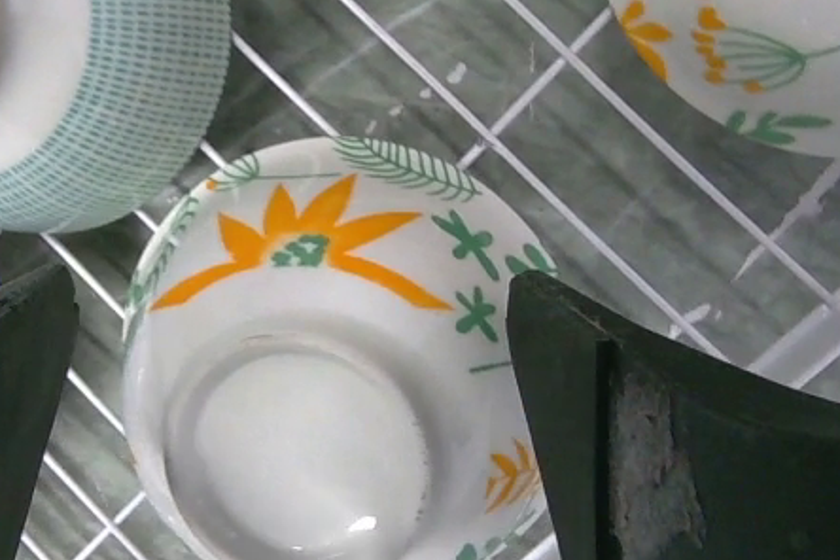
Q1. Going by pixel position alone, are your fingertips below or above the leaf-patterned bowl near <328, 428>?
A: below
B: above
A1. B

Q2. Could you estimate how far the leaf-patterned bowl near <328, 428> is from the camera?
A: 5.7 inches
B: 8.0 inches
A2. A

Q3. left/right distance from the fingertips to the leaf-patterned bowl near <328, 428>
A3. right by 0.2 inches

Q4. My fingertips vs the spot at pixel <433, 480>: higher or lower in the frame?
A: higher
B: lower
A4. A

